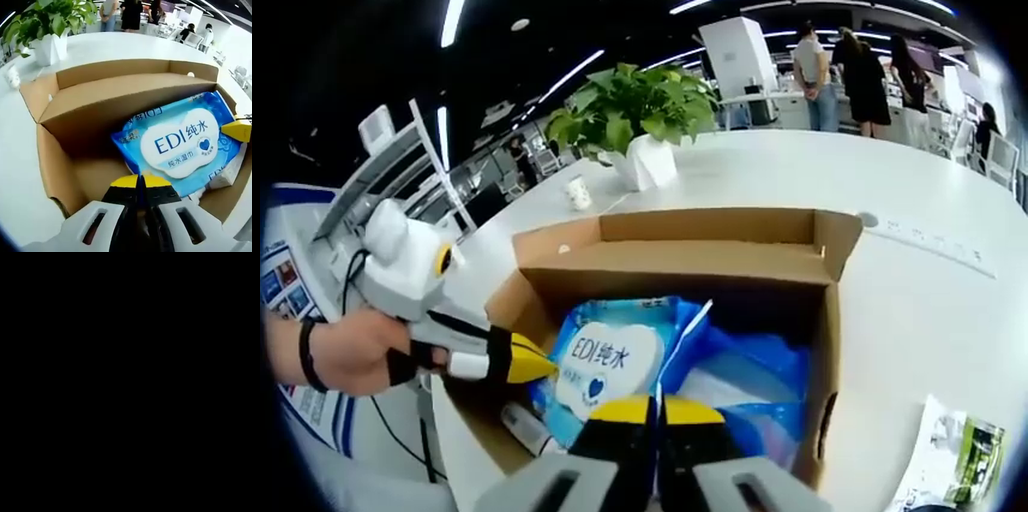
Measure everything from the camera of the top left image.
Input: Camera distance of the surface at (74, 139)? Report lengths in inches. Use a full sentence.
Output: The estimated depth of the surface at (74, 139) from the camera is 4.7 in.
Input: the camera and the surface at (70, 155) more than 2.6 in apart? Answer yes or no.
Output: Yes
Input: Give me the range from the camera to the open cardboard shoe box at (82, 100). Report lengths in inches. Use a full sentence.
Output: The distance between the lens and the open cardboard shoe box at (82, 100) is 4.1 in.
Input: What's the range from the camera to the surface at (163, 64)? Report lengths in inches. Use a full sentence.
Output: The surface at (163, 64) is at a depth of 10.2 in.
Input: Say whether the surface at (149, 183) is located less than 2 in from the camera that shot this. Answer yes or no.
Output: No
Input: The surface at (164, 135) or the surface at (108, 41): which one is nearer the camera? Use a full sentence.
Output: Of the two, the surface at (164, 135) and the surface at (108, 41), the one nearest the camera is the surface at (164, 135).
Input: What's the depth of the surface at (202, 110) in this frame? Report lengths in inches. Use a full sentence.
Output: The depth of the surface at (202, 110) is 4.8 in.
